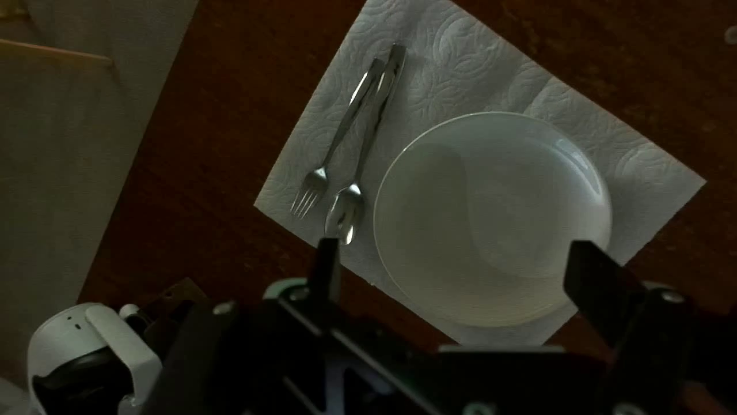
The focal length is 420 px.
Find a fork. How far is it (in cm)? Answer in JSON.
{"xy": [311, 193], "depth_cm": 45.1}
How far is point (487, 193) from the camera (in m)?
0.418
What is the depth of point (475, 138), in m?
0.399
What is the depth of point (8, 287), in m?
1.336
